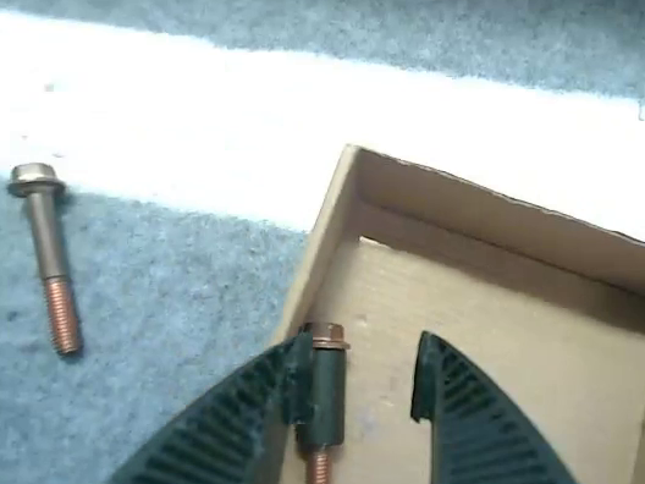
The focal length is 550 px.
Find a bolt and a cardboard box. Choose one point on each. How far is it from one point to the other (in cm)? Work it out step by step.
Bolt: at (37, 183), depth ≈ 20.9 cm
Cardboard box: at (601, 328), depth ≈ 22.9 cm
Difference in the image plane ≈ 22.9 cm
Depth difference = 22.9 - 20.9 = 2.0 cm
Distance = sqrt(difference in the image plane^2 + depth difference^2) = sqrt(22.9^2 + 2.0^2) = 23.0 cm
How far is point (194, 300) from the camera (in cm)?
21.9
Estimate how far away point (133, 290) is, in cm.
21.8
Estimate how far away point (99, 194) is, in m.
0.225
